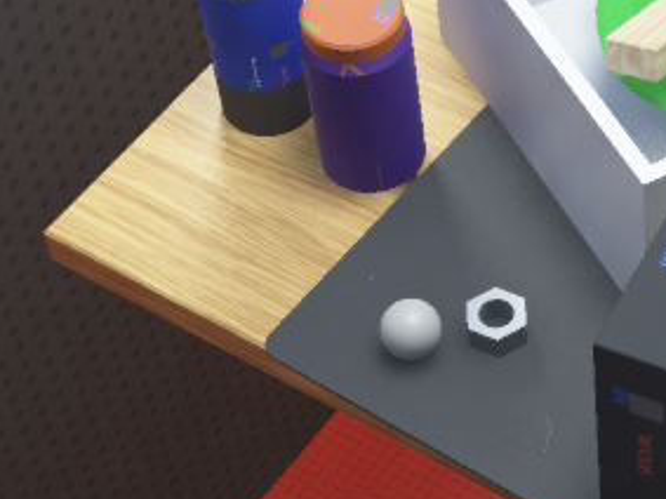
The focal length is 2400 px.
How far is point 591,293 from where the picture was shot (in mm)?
1348

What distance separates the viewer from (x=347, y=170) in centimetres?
139.8

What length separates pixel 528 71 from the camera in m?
1.347

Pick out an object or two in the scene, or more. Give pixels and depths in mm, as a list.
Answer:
- nut (490, 309): 1338 mm

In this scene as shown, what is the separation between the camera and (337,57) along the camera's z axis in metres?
1.328

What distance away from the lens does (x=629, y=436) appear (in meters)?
1.169

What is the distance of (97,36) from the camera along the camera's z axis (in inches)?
68.56
